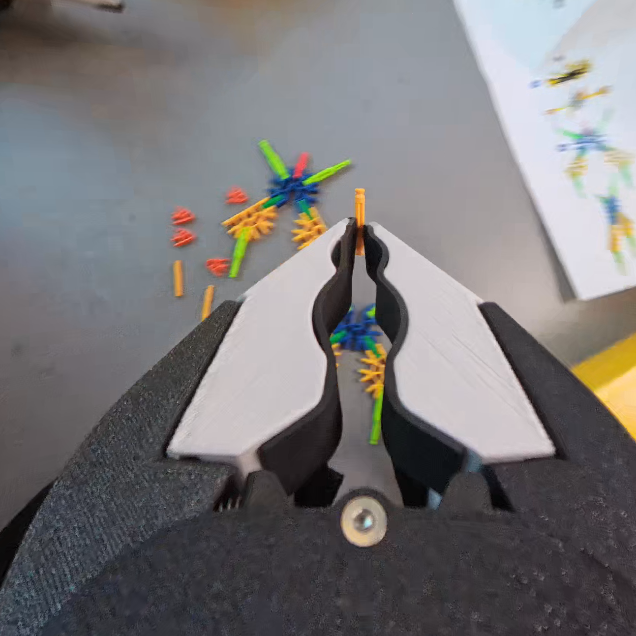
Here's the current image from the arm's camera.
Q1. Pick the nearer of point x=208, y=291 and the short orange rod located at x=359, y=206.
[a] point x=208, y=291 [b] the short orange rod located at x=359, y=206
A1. b

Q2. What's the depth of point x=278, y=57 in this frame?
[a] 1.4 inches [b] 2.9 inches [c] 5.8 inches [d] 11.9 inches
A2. d

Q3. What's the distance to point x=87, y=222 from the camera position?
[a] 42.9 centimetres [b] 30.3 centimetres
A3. b

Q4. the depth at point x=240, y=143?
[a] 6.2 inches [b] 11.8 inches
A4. b

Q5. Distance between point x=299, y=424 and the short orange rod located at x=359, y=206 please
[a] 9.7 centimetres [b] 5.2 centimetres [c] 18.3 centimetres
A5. a

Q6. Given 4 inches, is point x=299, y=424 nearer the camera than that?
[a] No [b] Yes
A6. b

